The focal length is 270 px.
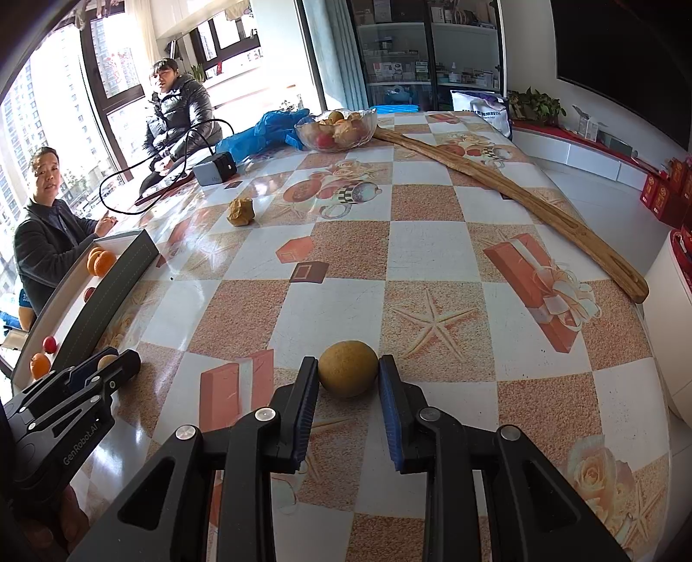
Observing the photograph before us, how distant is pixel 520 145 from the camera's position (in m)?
1.310

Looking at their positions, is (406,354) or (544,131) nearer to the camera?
(406,354)

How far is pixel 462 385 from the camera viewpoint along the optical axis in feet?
0.381

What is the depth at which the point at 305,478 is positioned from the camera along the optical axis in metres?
0.098

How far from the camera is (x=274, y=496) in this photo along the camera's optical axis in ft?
0.305

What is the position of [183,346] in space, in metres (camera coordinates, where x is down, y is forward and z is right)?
(0.036, 0.158, -0.115)

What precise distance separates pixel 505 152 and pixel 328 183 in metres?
0.241

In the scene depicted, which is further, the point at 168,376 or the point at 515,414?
the point at 168,376

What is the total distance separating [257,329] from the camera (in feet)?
0.521

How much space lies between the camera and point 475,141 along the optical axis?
0.311 m

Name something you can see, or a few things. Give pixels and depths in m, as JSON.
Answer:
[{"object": "long wooden board", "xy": [510, 190], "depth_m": 0.200}]

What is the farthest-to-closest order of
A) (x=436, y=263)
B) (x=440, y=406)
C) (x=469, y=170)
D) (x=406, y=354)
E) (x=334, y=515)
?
(x=469, y=170) > (x=436, y=263) > (x=406, y=354) > (x=440, y=406) > (x=334, y=515)

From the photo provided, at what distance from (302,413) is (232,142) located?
45.3 centimetres

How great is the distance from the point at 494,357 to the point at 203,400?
0.534 ft

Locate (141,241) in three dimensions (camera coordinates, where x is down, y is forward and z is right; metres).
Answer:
(-0.060, 0.225, -0.228)

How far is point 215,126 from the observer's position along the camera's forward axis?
1.189m

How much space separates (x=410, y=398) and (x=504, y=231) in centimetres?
16.4

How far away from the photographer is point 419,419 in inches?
2.89
